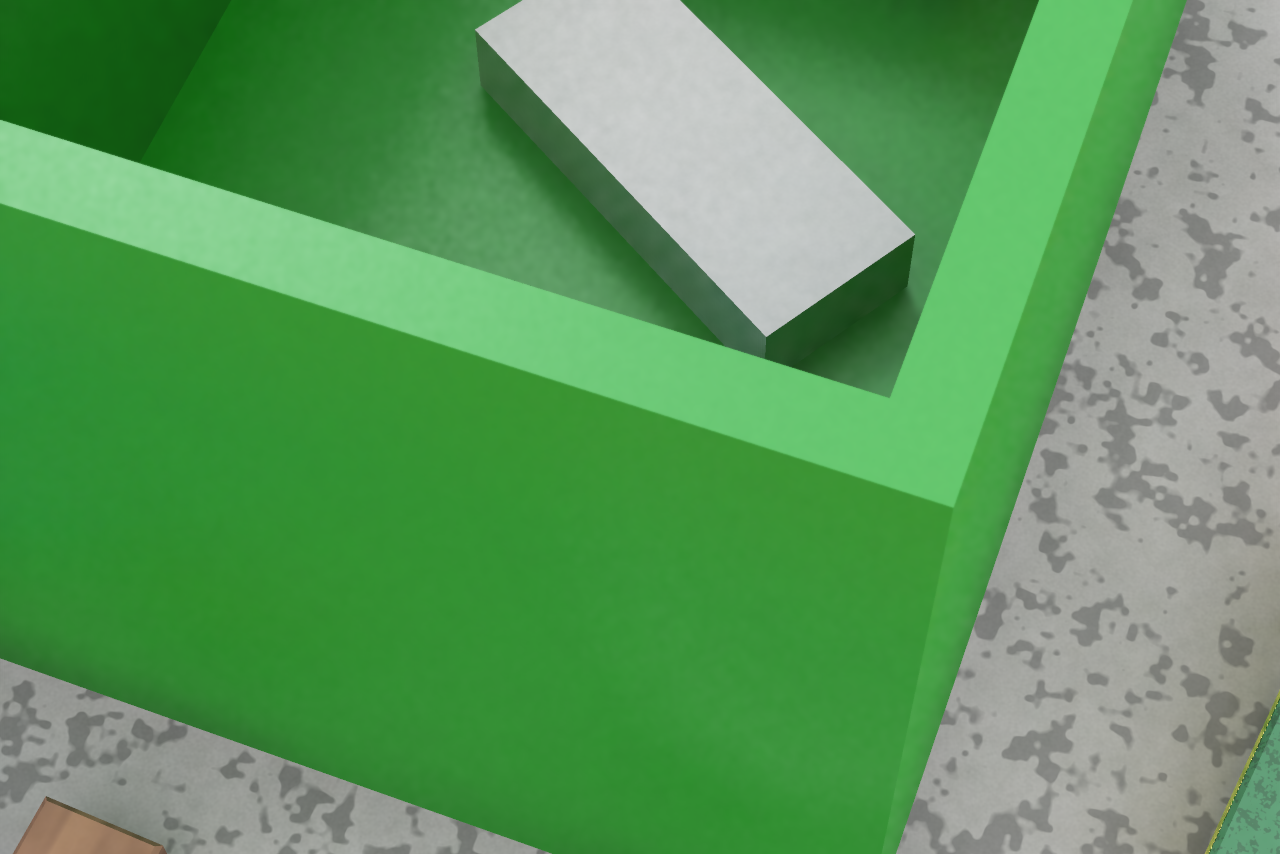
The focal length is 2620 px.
estimated depth of the block at (698, 169) (centimeters): 51
estimated depth of point (741, 840) (centimeters): 42
estimated depth of point (1187, 840) (centimeters): 46
estimated depth of point (360, 37) (centimeters): 55
estimated depth of point (756, 338) (centimeters): 49
estimated depth of point (384, 346) (centimeters): 32
point (1058, 553) depth (from camera) (centimeters): 49
measured depth of point (1197, 33) (centimeters): 55
